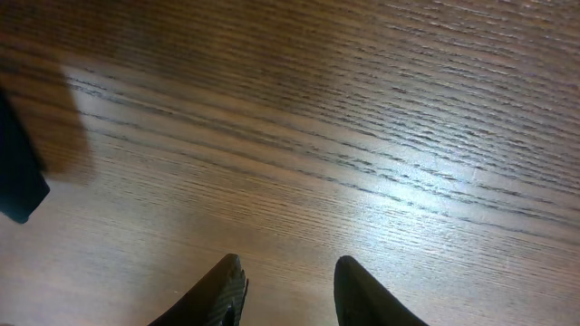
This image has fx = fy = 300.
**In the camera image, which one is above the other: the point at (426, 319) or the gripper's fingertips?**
The gripper's fingertips appear above the point at (426, 319) in the camera image.

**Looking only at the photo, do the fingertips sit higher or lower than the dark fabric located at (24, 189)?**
The fingertips are lower in the photo.

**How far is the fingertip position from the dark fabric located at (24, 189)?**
Distance is 13.9 centimeters.

